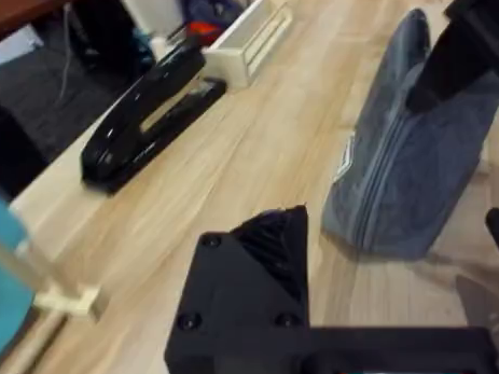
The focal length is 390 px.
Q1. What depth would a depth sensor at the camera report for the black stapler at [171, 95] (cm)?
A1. around 39.1 centimetres

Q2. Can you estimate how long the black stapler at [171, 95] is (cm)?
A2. around 16.6 centimetres

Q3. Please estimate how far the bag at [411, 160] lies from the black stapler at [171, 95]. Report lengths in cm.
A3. around 26.0 centimetres

